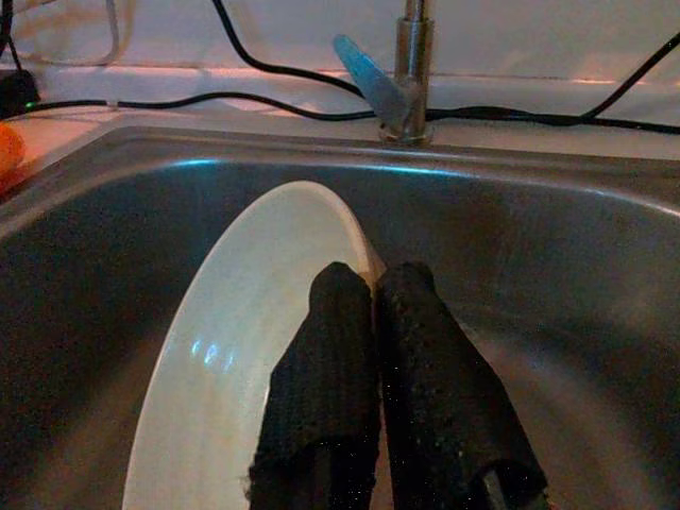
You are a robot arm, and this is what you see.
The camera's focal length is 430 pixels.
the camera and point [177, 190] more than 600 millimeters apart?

No

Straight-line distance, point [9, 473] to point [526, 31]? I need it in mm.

490

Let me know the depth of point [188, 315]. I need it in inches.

8.4

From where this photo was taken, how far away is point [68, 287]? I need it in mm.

307

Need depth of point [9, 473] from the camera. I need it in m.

0.277

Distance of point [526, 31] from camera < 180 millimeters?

No

